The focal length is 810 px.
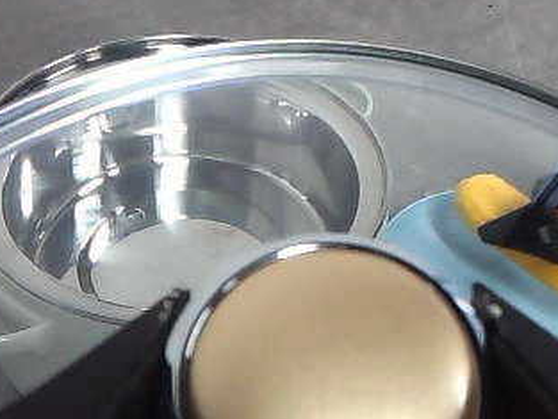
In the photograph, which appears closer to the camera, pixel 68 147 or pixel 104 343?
pixel 104 343

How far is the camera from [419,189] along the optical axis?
21.33 inches

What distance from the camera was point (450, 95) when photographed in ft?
0.703

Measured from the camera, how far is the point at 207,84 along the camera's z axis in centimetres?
21.6

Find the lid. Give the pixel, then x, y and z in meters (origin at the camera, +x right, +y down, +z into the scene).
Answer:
[334, 382], at (0.007, 0.021, 0.102)

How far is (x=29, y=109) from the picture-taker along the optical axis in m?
0.201

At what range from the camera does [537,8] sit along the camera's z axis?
2.812ft

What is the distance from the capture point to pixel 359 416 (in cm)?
10.0

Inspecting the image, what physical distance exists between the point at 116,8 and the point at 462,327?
749 millimetres

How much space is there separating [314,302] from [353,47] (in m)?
0.123

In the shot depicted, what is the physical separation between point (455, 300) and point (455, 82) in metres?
0.115

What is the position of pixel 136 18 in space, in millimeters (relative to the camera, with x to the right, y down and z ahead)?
(-139, -187, 789)

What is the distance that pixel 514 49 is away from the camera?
0.801 meters

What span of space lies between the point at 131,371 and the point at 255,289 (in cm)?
1.9

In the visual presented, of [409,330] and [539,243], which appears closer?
[409,330]

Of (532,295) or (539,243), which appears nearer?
(539,243)

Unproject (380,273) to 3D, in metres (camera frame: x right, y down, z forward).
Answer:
(0.014, 0.009, 0.111)

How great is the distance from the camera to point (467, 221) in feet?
1.729
